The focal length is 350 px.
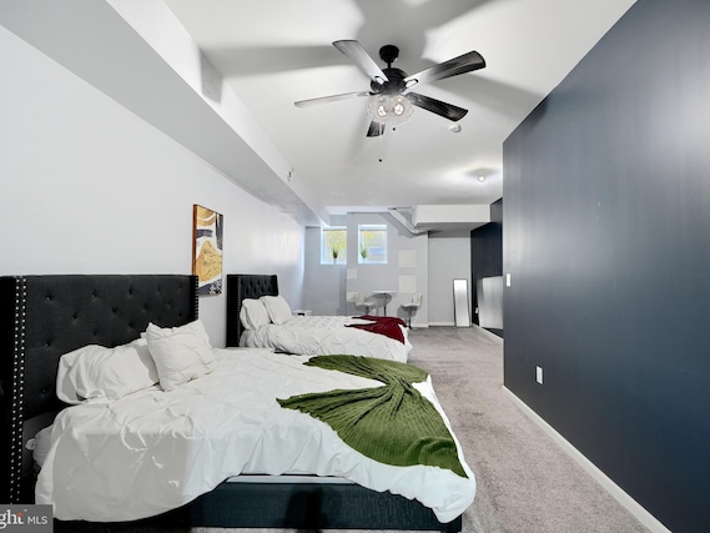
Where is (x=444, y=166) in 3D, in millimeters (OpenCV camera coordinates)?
(1178, -1299, 4484)

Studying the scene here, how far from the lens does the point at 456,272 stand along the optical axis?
822 cm

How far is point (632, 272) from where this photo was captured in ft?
5.81

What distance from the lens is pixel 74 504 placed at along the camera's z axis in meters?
1.51

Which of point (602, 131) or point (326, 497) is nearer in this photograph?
point (326, 497)

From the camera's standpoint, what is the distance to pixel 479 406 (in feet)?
10.4

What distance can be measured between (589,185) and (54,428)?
3.15 meters

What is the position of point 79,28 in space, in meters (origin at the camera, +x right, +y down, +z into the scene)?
(-1.25, -1.08, 1.62)

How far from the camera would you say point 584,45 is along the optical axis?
2100 mm

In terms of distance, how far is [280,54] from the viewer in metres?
2.24

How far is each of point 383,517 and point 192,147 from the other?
3067 millimetres

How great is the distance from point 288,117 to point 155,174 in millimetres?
1207

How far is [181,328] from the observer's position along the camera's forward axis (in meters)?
2.47

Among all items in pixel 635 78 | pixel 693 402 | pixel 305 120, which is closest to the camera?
pixel 693 402

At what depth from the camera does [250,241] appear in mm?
4562

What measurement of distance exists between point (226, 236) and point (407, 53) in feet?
8.65

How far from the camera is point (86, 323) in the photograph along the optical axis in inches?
77.4

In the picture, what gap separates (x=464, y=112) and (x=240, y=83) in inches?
64.7

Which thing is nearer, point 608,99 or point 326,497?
point 326,497

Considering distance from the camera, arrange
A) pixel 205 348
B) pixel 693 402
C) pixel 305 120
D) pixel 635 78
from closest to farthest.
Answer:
pixel 693 402 → pixel 635 78 → pixel 205 348 → pixel 305 120

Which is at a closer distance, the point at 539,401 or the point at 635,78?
the point at 635,78

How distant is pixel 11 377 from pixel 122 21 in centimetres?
163

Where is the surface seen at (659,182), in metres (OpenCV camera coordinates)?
(1.44, -0.40, 1.60)
